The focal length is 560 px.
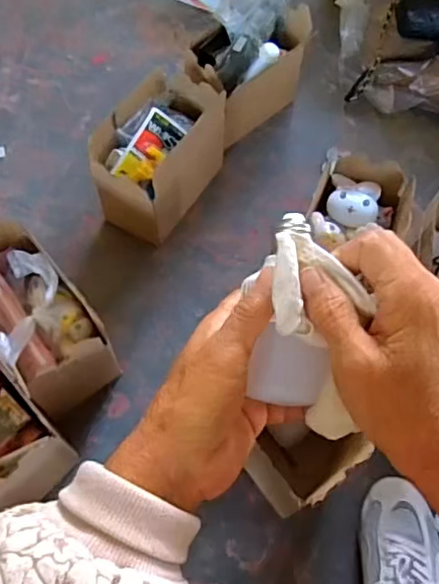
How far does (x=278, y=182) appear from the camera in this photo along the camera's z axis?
964 mm

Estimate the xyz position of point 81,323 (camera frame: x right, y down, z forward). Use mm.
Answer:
(-169, 37, 699)

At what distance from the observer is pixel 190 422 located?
0.275m

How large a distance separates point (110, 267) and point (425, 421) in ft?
2.275

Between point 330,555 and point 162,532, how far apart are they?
0.533 metres

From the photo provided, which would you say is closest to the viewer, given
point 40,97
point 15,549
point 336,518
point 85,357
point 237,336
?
point 15,549

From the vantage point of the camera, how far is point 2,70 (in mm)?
1051

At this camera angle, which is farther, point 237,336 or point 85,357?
point 85,357

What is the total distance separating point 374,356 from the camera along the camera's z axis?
0.254 meters

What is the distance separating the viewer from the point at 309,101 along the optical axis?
1096 millimetres

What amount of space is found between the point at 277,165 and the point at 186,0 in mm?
461

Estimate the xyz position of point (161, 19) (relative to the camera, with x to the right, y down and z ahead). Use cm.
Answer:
(-12.3, -57.4, 113.1)

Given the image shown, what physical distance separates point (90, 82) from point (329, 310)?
0.941 m

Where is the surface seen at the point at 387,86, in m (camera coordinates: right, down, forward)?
(0.309, -0.378, 0.998)

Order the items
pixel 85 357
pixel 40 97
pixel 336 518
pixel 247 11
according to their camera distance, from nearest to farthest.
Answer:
pixel 85 357, pixel 336 518, pixel 247 11, pixel 40 97

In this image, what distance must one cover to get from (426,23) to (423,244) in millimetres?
474

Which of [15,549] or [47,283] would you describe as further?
[47,283]

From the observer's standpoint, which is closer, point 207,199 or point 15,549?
point 15,549

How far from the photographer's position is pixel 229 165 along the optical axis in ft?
3.178

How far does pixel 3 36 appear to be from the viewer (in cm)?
110.6

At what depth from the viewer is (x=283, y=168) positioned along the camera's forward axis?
0.984m

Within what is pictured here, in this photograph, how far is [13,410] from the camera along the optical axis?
69.4 centimetres

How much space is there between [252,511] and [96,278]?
40.2cm
